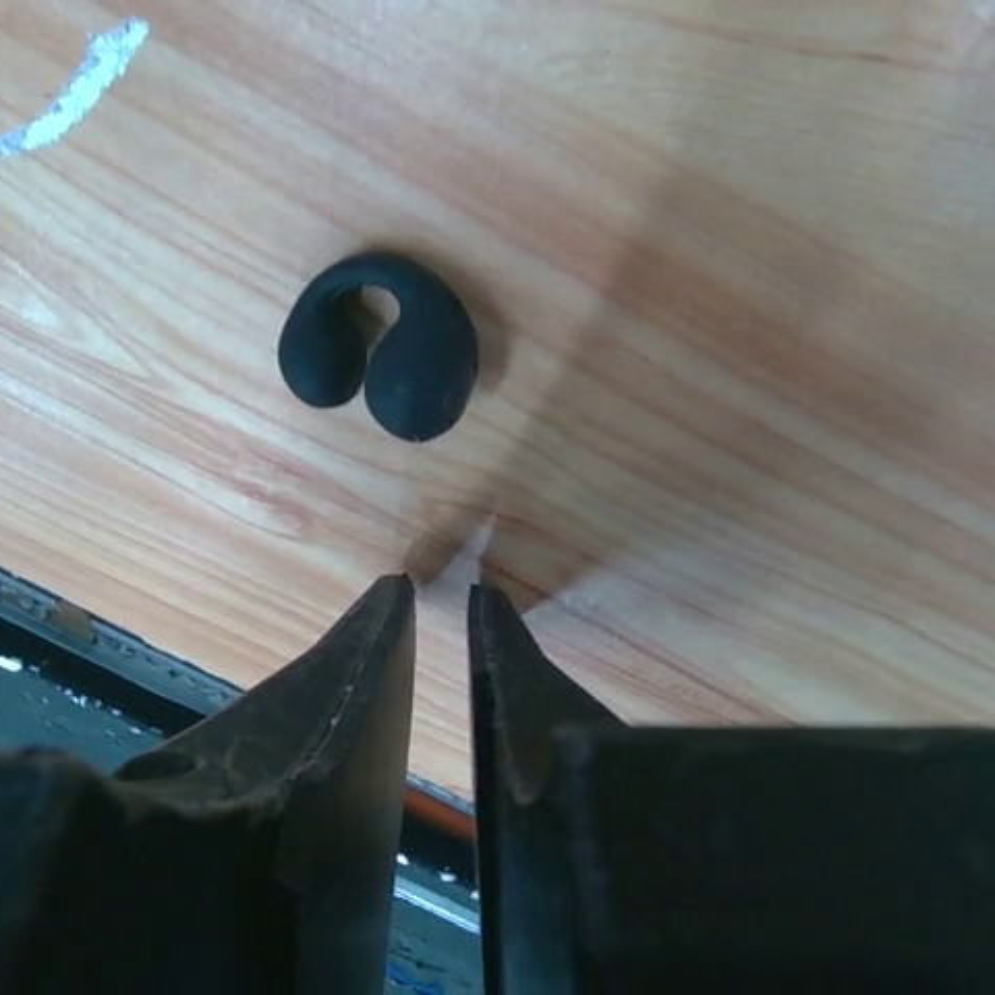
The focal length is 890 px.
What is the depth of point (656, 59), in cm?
9.2
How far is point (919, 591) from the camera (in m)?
0.124
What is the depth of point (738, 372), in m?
0.111
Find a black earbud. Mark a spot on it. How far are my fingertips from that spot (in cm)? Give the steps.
Where the fingertips would meet: pixel (438, 600), depth: about 14.9 cm
Black earbud: pixel (419, 372), depth: about 11.3 cm
Forward = object depth - fingertip depth = 11.3 - 14.9 = -3.6 cm
Right of the fingertips: about -0.1 cm
Down from the fingertips: about -3.3 cm
Distance = sqrt(forward^2 + right^2 + down^2) = sqrt((-3.6)^2 + (-0.1)^2 + (-3.3)^2) = 4.9 cm
